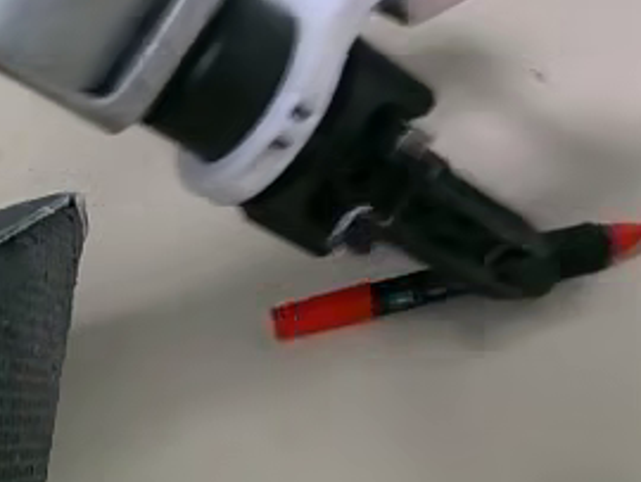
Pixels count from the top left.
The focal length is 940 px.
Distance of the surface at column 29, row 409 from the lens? 83 mm.
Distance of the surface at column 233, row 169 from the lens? 249 mm.
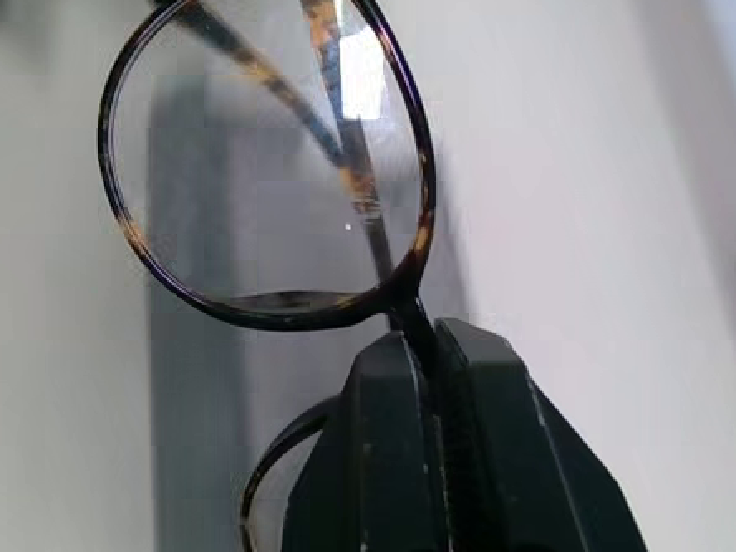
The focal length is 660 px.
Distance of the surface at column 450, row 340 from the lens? 87 mm.
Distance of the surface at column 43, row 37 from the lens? 228 mm.
